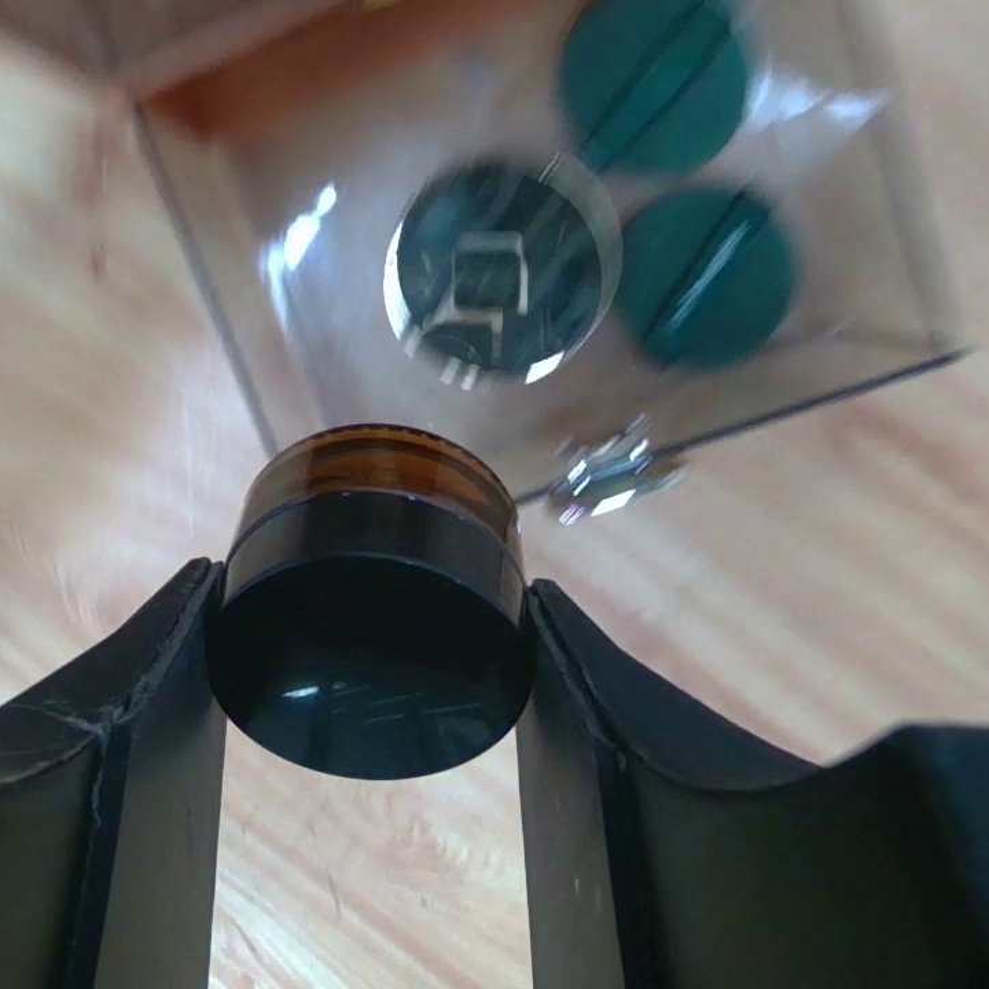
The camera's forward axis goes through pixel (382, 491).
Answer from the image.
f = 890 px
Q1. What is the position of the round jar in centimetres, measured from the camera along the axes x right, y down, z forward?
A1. 2.8, -5.3, 21.2

